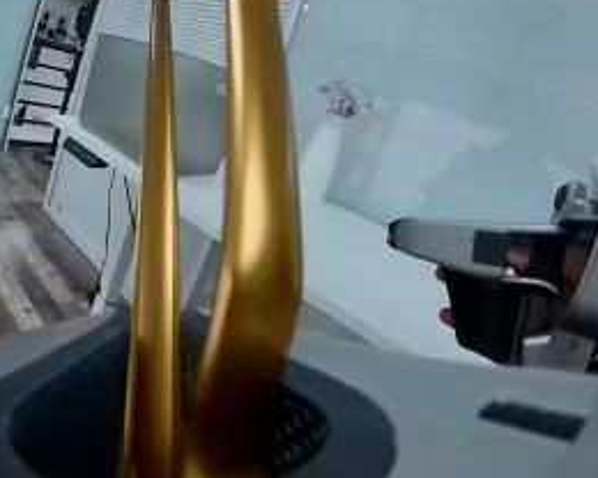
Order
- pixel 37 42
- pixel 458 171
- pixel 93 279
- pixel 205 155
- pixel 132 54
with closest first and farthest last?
pixel 132 54
pixel 205 155
pixel 458 171
pixel 93 279
pixel 37 42

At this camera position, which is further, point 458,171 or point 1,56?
point 1,56

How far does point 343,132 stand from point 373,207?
0.833ft

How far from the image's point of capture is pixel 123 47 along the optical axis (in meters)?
0.58

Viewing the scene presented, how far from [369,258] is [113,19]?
166.0 centimetres

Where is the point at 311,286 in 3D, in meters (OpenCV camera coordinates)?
(0.017, 0.063, 0.494)

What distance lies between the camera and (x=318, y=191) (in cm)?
97.0

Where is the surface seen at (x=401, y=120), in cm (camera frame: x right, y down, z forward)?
(30.8, -32.5, 101.4)

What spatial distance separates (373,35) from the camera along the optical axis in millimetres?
987

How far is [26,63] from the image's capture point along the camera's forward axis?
5.802 ft

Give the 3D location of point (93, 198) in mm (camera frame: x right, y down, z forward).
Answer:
(-1010, -168, 1530)

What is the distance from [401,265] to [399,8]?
751 mm

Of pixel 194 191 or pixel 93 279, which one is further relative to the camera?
pixel 93 279

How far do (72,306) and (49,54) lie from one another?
2136mm

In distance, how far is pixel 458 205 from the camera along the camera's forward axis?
1007 mm

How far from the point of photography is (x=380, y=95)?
3.336 ft

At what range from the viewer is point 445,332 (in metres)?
0.54

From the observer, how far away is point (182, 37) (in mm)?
1233

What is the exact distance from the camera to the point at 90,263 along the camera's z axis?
1.54 m

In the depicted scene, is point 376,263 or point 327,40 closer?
point 376,263

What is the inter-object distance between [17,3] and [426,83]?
2573 mm

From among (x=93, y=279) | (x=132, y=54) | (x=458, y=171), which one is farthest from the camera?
(x=93, y=279)

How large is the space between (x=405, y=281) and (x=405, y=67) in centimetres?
64.4
